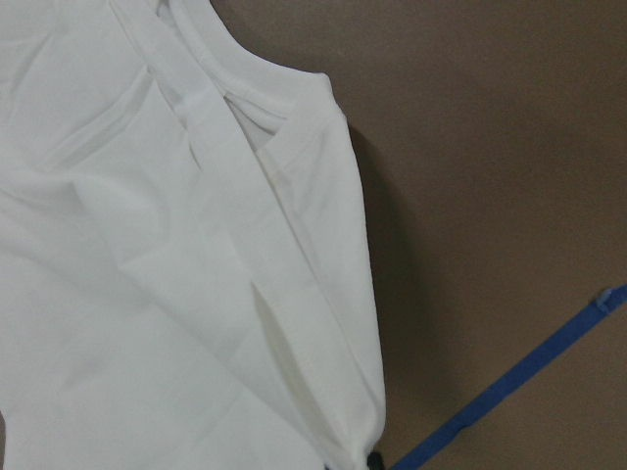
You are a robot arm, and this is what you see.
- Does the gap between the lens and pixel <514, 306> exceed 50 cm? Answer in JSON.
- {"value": false}
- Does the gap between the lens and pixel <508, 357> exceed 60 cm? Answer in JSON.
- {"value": false}
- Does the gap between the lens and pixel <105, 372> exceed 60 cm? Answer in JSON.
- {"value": false}
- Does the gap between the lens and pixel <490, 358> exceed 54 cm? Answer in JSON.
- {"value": false}
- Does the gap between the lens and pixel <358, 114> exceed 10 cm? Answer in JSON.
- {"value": true}
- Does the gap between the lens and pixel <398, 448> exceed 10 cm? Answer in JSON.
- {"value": true}
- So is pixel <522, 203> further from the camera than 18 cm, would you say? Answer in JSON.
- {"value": true}
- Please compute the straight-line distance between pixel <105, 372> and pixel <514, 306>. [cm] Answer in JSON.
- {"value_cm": 26.6}
